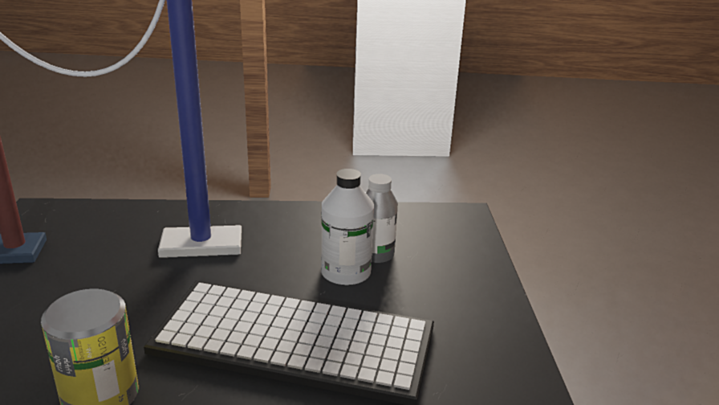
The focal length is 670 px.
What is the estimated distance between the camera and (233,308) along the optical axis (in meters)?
0.79

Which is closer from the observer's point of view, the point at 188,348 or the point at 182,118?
the point at 188,348

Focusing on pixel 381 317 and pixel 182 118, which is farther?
pixel 182 118

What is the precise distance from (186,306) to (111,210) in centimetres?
30.5

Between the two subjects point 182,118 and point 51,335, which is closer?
point 51,335

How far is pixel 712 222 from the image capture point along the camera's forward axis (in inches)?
96.87

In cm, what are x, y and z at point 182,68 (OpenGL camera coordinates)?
(-21.2, 16.0, -80.3)

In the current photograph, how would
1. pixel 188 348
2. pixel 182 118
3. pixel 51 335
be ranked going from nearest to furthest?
pixel 51 335 < pixel 188 348 < pixel 182 118

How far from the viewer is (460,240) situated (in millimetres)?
972

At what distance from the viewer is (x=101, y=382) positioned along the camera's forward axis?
629mm

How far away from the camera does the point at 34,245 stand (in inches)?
35.29

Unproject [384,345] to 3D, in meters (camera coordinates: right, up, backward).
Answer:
(0.028, -0.158, -0.743)

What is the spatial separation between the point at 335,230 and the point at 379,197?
8.3 cm

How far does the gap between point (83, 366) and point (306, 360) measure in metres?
0.22

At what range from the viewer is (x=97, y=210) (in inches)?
39.91

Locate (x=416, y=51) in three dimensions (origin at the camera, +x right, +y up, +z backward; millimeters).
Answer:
(225, 603, -2675)

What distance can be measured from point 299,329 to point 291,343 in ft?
0.09

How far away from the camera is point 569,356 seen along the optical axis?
5.865ft

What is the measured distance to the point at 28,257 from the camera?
0.88 metres

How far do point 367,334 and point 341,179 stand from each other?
0.623 feet

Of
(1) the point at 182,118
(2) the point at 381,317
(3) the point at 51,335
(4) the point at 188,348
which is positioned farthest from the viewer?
(1) the point at 182,118

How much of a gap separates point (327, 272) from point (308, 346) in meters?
0.15

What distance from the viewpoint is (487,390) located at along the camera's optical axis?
70.6 cm
